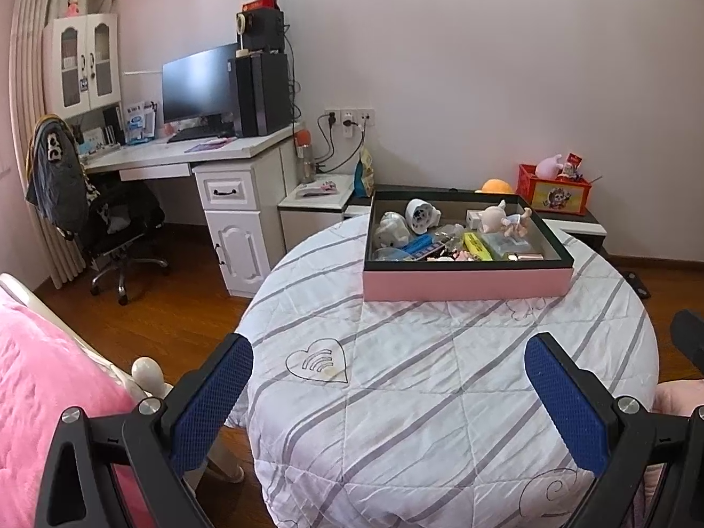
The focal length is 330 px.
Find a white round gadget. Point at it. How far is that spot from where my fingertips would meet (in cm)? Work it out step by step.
Where the fingertips would meet: at (385, 326), depth ≈ 13.1 cm
White round gadget: at (422, 215), depth ≈ 56.4 cm
Ahead = object depth - fingertip depth = 56.4 - 13.1 = 43.3 cm
Right of the fingertips ≈ 6.2 cm
Down from the fingertips ≈ -7.8 cm
Distance = sqrt(ahead^2 + right^2 + down^2) = sqrt(43.3^2 + 6.2^2 + (-7.8)^2) = 44.4 cm
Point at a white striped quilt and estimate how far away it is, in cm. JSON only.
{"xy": [437, 397], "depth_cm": 28.4}
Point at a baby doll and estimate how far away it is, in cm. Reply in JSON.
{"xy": [510, 222], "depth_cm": 46.4}
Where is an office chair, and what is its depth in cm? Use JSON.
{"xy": [111, 231], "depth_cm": 126.7}
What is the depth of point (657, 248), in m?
1.591
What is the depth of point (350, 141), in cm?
158.2
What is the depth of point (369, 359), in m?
0.326
